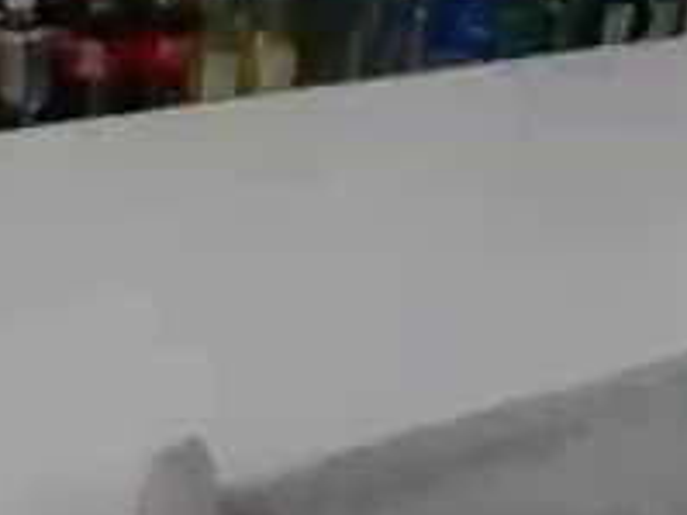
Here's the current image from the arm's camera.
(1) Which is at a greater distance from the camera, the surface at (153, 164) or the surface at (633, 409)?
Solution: the surface at (153, 164)
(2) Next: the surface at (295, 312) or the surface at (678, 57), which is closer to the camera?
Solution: the surface at (295, 312)
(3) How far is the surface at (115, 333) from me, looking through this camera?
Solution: 282 mm
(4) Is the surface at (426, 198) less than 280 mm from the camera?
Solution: no
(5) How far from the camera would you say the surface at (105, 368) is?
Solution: 269 mm
